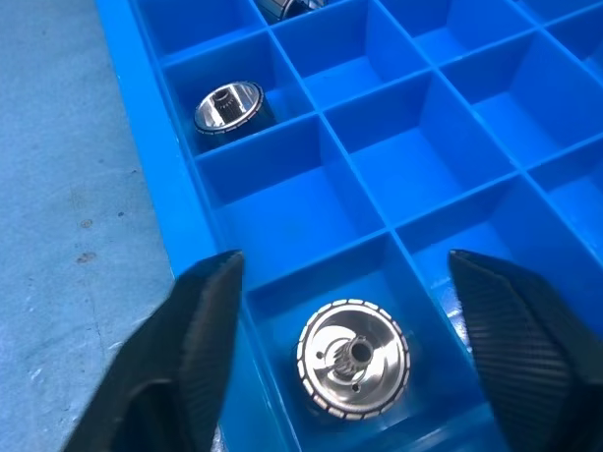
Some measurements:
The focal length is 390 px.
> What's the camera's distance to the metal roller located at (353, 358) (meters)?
about 0.112 m
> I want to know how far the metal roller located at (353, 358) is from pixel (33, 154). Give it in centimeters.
about 19.8 cm
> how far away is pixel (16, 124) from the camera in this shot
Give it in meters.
about 0.215 m
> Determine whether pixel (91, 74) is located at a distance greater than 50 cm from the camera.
nope
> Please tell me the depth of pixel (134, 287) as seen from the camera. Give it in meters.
about 0.162 m
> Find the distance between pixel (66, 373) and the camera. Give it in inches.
about 5.9 in
